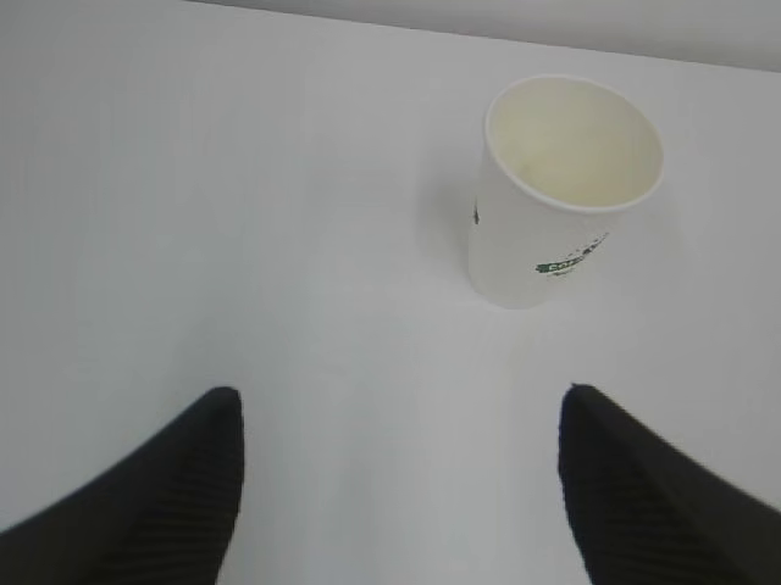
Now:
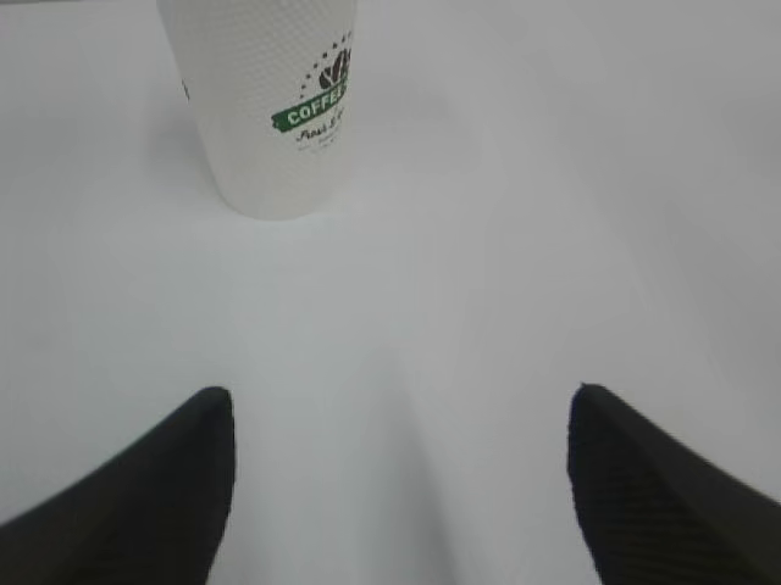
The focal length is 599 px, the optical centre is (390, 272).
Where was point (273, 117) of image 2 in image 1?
[539, 265]
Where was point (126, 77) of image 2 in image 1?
[406, 125]
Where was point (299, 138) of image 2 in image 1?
[549, 275]
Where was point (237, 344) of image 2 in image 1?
[463, 412]
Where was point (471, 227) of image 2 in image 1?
[657, 359]
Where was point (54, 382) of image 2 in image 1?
[345, 404]
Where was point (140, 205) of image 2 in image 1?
[408, 265]
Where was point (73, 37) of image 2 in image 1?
[369, 68]
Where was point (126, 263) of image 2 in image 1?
[395, 318]
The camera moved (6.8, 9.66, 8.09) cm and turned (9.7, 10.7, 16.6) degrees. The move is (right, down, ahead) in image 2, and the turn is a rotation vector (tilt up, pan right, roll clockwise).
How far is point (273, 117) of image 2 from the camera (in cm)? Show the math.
In image 1: (539, 265)
Lens distortion: small
Without the rotation = (539, 265) rotated by (-9.7, -10.7, -16.6) degrees = (433, 339)
Disparity in y = 339 - 117 = 222 px
Pixels from centre = 339 - 272 = 67 px
Depth = (focal length * move down - pixels from centre * move ahead) / disparity = (599 * 9.66 - 67 * 8.09) / 222 = (5786.34 - 542.03) / 222 = 5244.31 / 222 = 23.6 cm
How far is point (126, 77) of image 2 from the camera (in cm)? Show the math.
In image 1: (406, 125)
Lens distortion: small
Without the rotation = (406, 125) rotated by (-9.7, -10.7, -16.6) degrees = (268, 244)
Disparity in y = 244 - 77 = 167 px
Pixels from centre = 244 - 272 = -28 px
Depth = (focal length * move down - pixels from centre * move ahead) / disparity = (599 * 9.66 - (-28) * 8.09) / 167 = (5786.34 - (-226.52)) / 167 = 6012.86 / 167 = 36.0 cm
